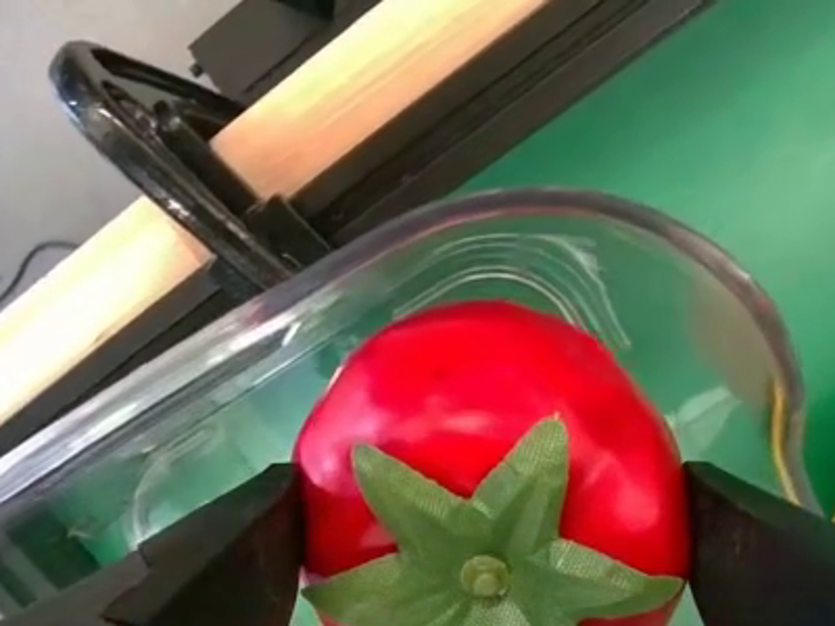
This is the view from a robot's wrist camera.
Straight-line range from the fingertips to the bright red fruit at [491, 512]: 2 centimetres.
